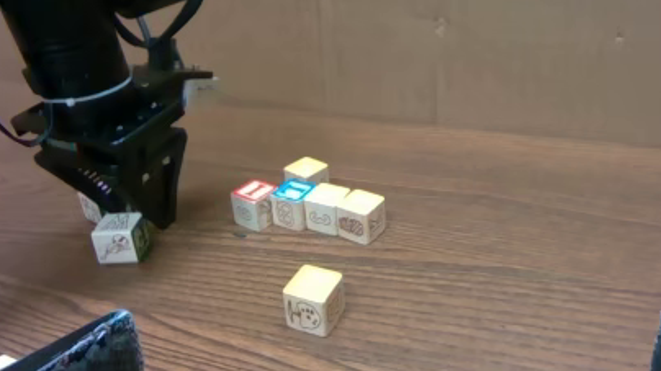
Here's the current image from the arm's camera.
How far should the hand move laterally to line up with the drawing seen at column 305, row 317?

Close to 5.8 centimeters left.

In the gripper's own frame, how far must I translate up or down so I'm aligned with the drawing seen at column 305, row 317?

It's 17.1 centimeters down.

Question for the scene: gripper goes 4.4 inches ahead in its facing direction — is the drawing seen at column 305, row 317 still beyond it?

Yep

